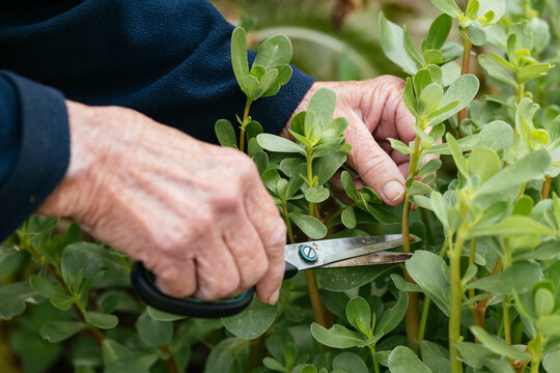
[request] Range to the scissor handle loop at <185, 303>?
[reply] 509mm.
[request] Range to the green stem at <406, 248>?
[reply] 561mm.
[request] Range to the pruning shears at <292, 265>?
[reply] 545mm.
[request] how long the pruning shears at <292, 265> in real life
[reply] 168mm.
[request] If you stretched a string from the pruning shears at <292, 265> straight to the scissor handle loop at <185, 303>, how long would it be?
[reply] 72mm.
